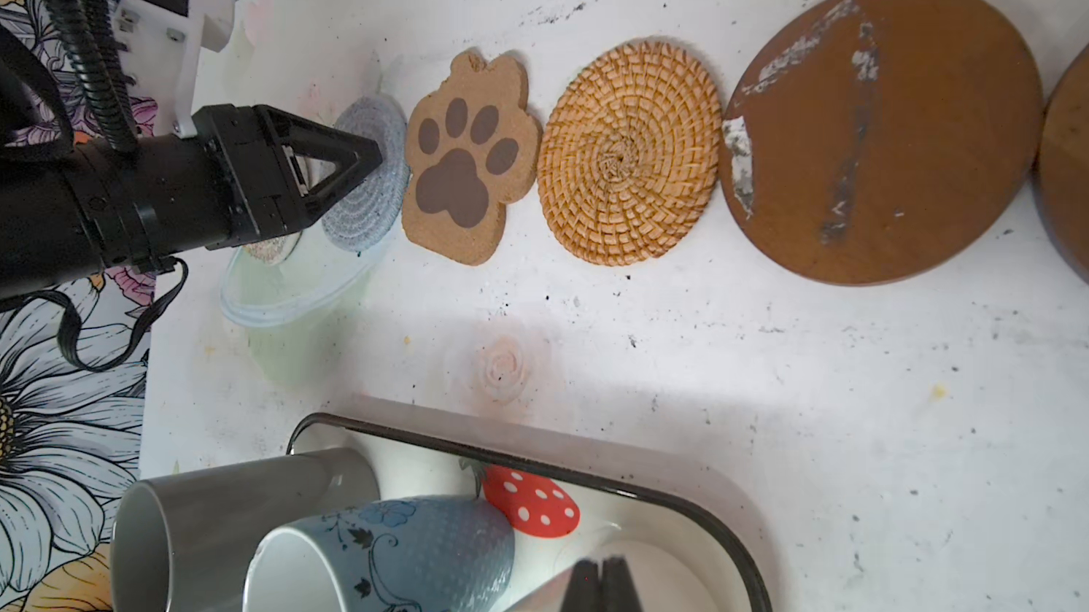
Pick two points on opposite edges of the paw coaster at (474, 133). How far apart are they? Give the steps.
Actual span ≈ 12.1 cm
Edges: (458, 261), (482, 60)
Span in pixels = sqrt((482 - 458)^2 + (261 - 60)^2) = 202 px
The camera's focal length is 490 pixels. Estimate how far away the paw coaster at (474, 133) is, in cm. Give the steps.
Depth = focal length * actual span / span in pixels = 490 * 12.1 / 202 = 29.4 cm
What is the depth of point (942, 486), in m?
0.178
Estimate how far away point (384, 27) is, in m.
0.371
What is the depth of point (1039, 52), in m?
0.172
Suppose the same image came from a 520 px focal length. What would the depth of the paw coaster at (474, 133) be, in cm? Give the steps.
Depth = focal length * actual span / span in pixels = 520 * 12.1 / 202 = 31.1 cm
